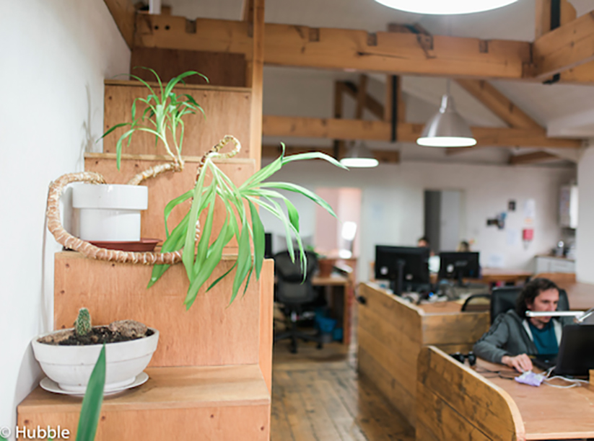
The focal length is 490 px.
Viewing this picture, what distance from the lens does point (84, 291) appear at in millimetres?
1662

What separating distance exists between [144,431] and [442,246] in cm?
1079

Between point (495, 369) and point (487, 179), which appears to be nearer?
point (495, 369)

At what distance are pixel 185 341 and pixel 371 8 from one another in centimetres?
508

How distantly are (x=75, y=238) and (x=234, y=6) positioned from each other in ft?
15.4

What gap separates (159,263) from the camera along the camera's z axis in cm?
166

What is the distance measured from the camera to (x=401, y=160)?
9.16 m

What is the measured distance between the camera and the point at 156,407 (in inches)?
55.1

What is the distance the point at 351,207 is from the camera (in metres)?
10.7

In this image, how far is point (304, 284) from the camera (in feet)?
19.3

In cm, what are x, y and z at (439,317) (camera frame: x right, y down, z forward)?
(102, 69, 352)

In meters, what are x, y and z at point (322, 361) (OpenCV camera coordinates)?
(0.28, 1.53, 5.35)

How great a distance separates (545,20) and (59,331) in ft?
12.2

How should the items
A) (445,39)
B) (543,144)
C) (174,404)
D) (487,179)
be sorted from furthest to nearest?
(487,179)
(543,144)
(445,39)
(174,404)

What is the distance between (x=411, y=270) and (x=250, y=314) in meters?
3.64

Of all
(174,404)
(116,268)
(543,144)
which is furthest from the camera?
(543,144)

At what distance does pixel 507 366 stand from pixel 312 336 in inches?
130

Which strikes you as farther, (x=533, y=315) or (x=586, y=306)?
(x=586, y=306)

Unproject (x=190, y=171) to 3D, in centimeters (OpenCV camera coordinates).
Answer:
(-42, -20, 197)

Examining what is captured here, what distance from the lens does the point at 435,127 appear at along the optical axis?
13.6 feet

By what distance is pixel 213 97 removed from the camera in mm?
2416

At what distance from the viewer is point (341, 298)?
6281 mm

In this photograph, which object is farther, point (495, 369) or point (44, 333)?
point (495, 369)
